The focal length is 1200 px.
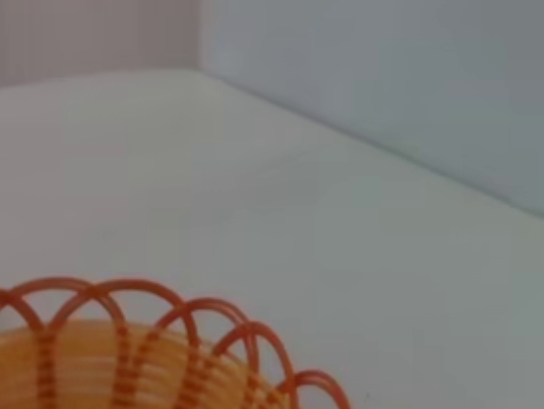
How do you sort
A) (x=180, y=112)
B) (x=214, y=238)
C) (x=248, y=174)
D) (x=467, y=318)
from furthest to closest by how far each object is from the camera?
1. (x=180, y=112)
2. (x=248, y=174)
3. (x=214, y=238)
4. (x=467, y=318)

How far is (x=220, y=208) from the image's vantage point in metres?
0.601

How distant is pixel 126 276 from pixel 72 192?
0.369 ft

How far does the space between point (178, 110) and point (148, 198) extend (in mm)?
165

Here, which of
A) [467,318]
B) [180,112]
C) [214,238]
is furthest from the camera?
[180,112]

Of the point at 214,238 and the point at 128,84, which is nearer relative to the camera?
the point at 214,238

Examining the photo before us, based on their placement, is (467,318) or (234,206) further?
(234,206)

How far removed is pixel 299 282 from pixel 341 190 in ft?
0.396

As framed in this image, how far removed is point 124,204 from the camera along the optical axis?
607 mm

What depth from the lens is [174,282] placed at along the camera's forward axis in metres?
0.517

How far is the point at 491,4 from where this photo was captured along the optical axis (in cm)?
59.7

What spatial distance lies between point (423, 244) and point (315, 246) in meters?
0.050

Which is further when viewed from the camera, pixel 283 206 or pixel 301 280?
pixel 283 206

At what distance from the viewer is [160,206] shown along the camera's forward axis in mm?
604

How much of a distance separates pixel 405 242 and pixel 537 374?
0.136 m

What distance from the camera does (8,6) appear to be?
1561 millimetres

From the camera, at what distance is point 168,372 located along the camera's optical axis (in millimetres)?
388

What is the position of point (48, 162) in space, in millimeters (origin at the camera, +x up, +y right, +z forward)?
(23, -119, 667)

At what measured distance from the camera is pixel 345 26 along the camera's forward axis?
0.707 metres

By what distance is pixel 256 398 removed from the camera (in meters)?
0.362

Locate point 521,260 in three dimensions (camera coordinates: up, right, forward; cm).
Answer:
(-2.6, 11.3, 54.0)

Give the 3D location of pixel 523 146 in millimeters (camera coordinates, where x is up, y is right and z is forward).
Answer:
(29, 126, 596)

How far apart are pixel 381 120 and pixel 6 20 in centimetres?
98.7
